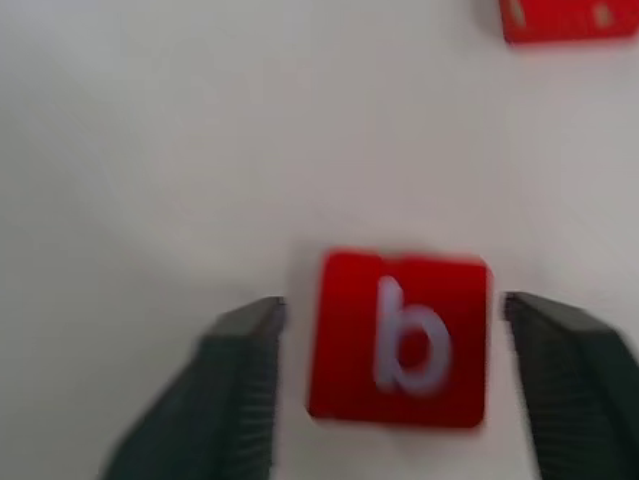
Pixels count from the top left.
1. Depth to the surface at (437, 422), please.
9.9 centimeters
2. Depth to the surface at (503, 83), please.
13.5 centimeters
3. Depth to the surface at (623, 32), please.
12.8 centimeters
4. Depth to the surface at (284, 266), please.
12.9 centimeters
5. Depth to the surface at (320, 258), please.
12.8 centimeters
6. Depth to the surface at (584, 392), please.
6.8 centimeters
